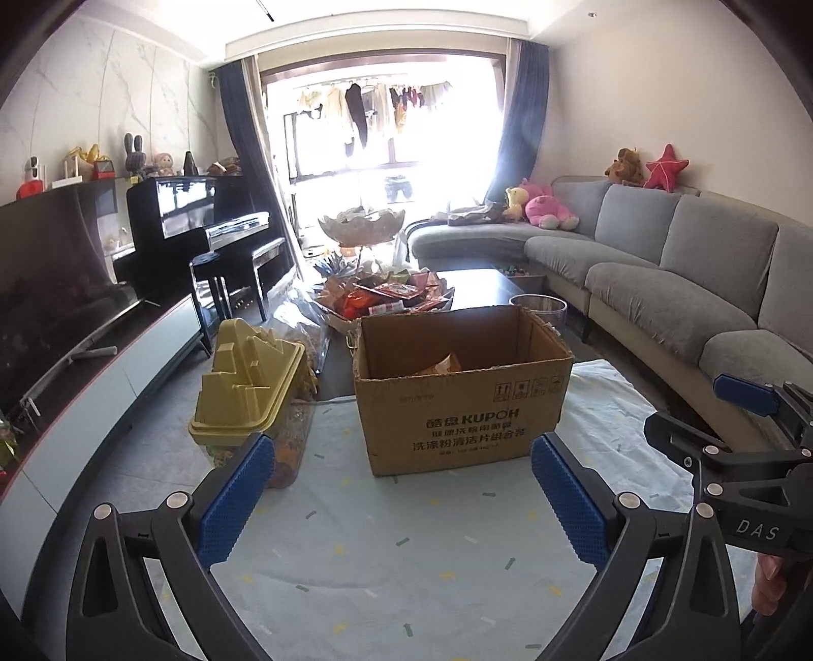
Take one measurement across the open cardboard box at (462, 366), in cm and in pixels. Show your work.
Real span ≈ 20.2 cm
Edge pixels: (457, 310), (473, 465)
Span in the image = √((473 − 457)² + (465 − 310)²) = 156 px
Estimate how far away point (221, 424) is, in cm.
30.4
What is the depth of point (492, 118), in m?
2.693
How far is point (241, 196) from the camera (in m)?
2.246
